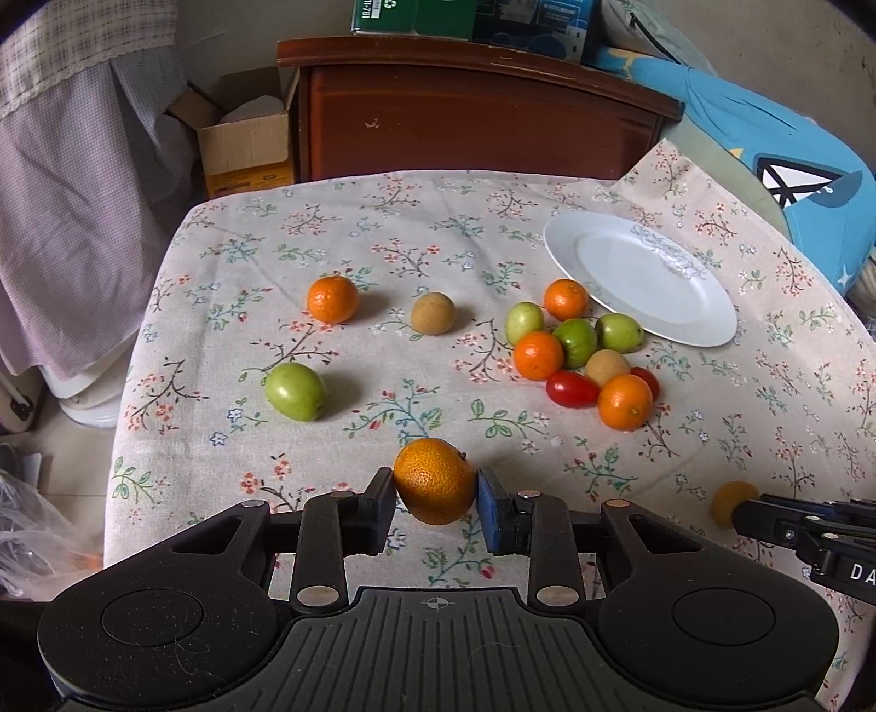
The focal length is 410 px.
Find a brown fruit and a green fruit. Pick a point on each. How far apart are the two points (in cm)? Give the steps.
Brown fruit: at (432, 312), depth ≈ 24.8 cm
Green fruit: at (296, 391), depth ≈ 19.3 cm
Difference in the image plane ≈ 8.1 cm
Depth difference = 24.8 − 19.3 = 5.5 cm
Straight-line distance = √(difference in the image plane² + depth difference²) = √(8.1² + 5.5²) = 9.8 cm
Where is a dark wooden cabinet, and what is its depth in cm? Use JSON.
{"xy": [471, 115], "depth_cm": 37.7}
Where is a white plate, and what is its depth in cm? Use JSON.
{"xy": [640, 277], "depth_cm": 34.3}
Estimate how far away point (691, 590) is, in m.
0.055
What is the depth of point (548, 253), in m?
0.322
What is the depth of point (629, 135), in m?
0.427
